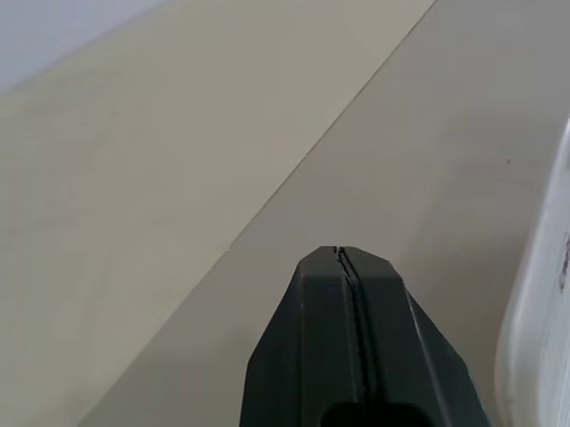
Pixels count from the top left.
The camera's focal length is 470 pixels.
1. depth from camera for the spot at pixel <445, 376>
5.9 centimeters
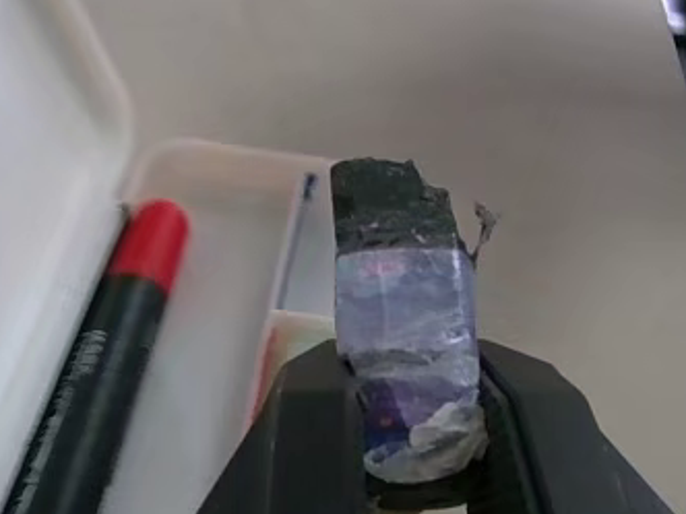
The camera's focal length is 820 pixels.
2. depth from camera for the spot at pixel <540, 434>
7.2 centimeters
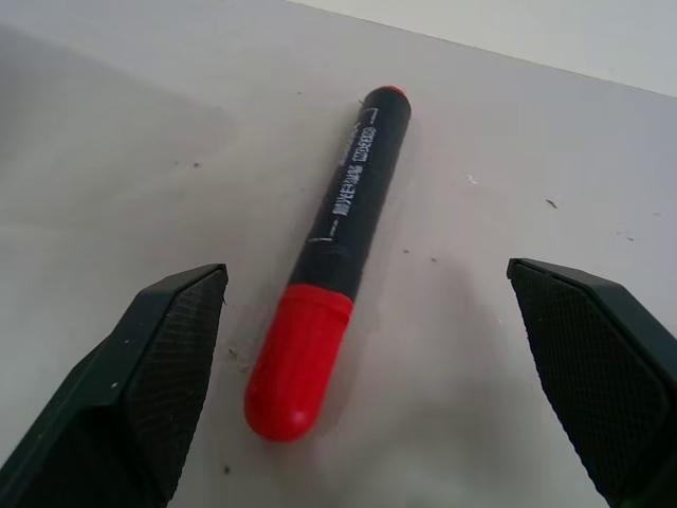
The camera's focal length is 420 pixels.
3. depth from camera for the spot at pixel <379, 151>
13.4 centimeters
